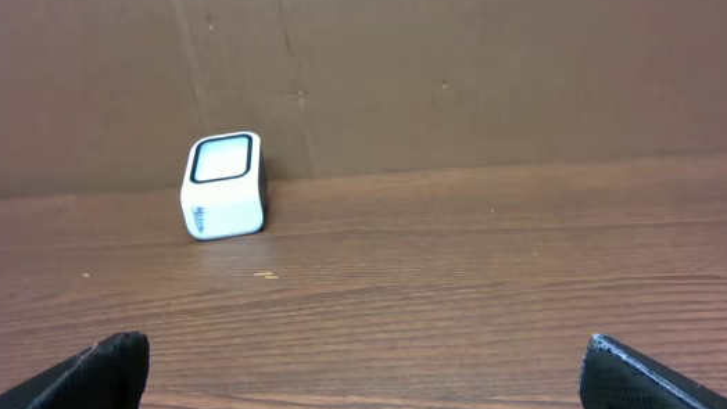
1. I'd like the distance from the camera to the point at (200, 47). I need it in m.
0.599
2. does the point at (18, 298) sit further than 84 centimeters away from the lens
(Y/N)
N
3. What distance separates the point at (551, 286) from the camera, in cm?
38.6
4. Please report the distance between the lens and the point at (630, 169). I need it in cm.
55.6
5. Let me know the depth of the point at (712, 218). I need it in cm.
44.4
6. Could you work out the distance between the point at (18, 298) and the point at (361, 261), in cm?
36.2
